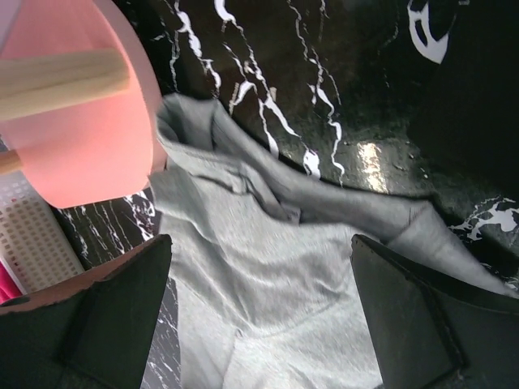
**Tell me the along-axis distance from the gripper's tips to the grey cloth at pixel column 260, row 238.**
Still 4.5 centimeters.

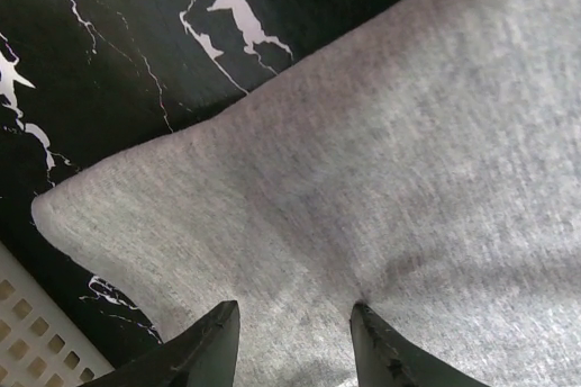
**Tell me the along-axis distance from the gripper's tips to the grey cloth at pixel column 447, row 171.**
Still 0.7 centimeters.

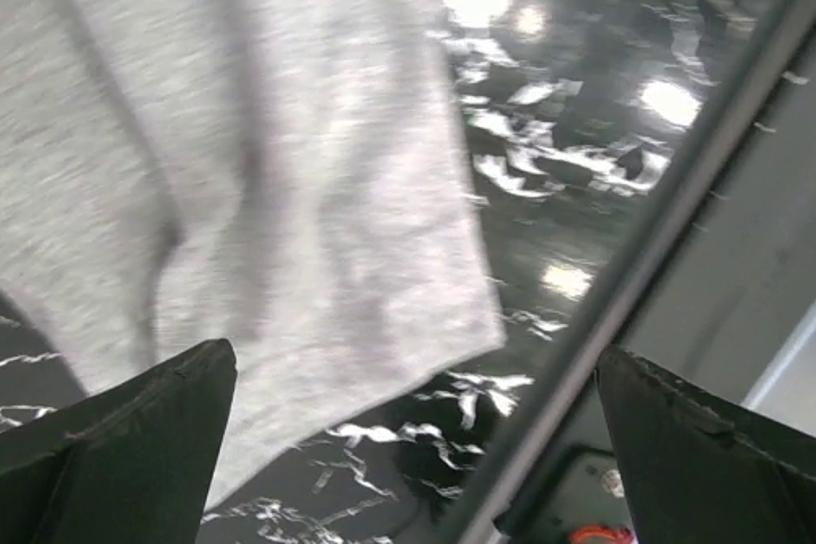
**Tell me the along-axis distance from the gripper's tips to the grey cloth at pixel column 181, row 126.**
Still 9.3 centimeters.

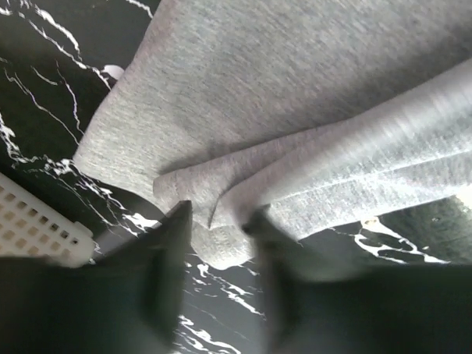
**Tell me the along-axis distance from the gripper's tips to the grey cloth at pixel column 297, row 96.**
Still 3.8 centimeters.

